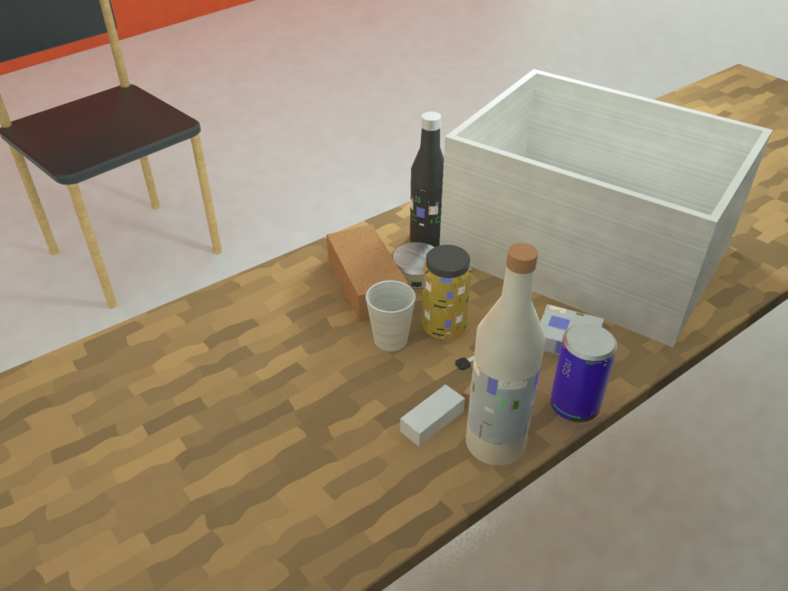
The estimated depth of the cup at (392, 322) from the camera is 994 mm.
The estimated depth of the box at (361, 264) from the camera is 1112 mm.
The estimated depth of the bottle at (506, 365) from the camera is 776 mm.
